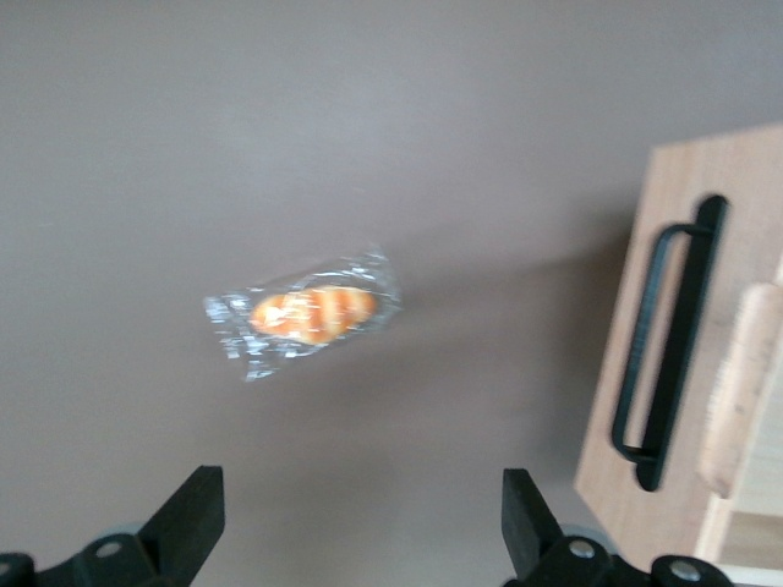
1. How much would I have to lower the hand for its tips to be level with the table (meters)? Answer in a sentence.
The tips are 0.373 m up.
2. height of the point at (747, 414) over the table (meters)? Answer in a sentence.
It's 0.294 m up.
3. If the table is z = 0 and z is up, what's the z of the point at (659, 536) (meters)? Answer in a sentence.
It's 0.264 m up.
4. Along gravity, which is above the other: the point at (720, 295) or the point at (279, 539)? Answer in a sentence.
The point at (720, 295) is higher.
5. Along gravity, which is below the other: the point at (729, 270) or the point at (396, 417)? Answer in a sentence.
It's the point at (396, 417).
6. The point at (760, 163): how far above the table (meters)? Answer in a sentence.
It's 0.265 m up.
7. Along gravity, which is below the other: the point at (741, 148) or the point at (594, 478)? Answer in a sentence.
It's the point at (594, 478).
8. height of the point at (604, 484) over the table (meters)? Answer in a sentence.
It's 0.196 m up.
